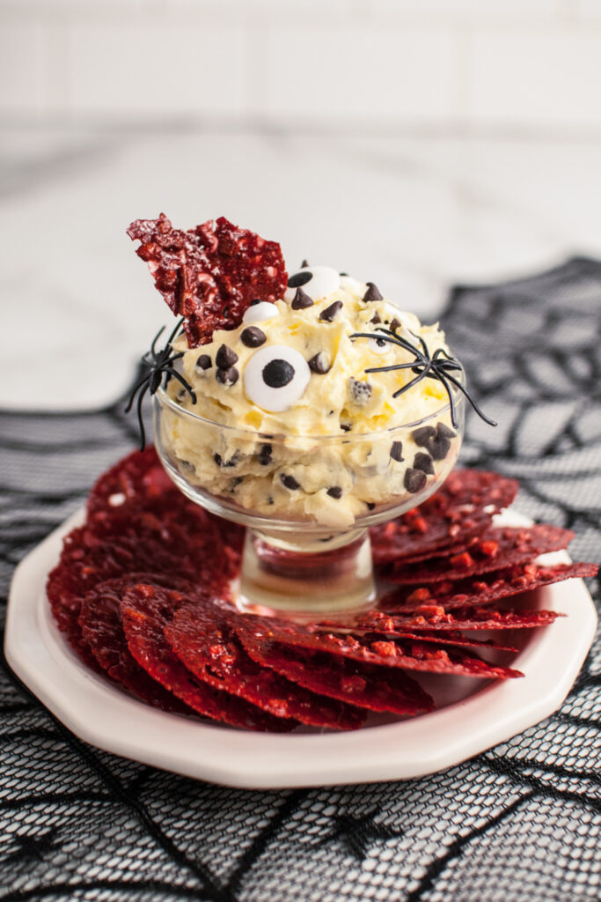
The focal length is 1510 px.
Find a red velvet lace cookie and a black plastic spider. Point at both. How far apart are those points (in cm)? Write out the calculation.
Red velvet lace cookie: at (210, 270), depth: about 51.7 cm
Black plastic spider: at (424, 367), depth: about 49.3 cm
Gap across the image: about 7.9 cm
Depth gap = 51.7 - 49.3 = 2.4 cm
Straight-line distance = sqrt(gap across the image^2 + depth gap^2) = sqrt(7.9^2 + 2.4^2) = 8.3 cm
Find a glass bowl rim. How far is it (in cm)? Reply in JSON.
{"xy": [298, 435], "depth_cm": 47.9}
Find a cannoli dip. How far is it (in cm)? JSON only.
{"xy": [312, 407], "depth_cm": 48.1}
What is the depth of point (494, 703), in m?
0.47
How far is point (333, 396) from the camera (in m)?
0.48
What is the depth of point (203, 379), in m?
0.49
